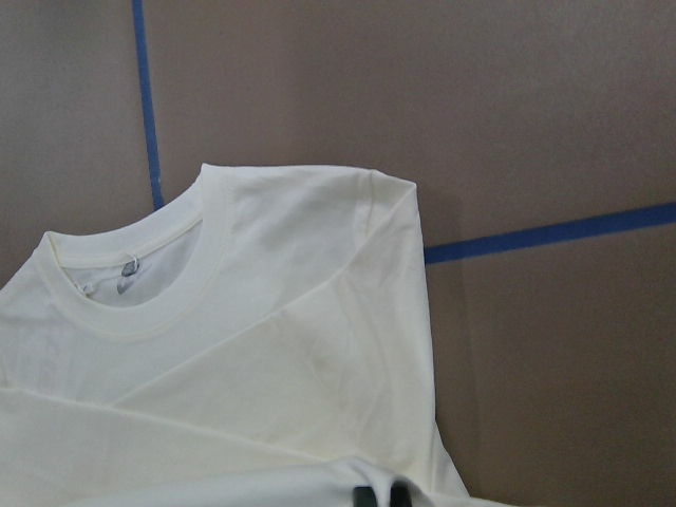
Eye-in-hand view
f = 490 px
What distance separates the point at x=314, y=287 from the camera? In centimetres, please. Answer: The camera is 31.1 centimetres from the point at x=314, y=287.
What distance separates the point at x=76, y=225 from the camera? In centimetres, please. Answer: The camera is 40.1 centimetres from the point at x=76, y=225.
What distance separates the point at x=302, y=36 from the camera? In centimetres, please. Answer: The camera is 33.4 centimetres from the point at x=302, y=36.
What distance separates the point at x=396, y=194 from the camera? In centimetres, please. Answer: The camera is 29.4 centimetres from the point at x=396, y=194.
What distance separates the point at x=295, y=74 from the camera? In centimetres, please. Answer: The camera is 33.4 centimetres from the point at x=295, y=74.
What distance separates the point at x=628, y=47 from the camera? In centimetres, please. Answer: The camera is 25.7 centimetres from the point at x=628, y=47.
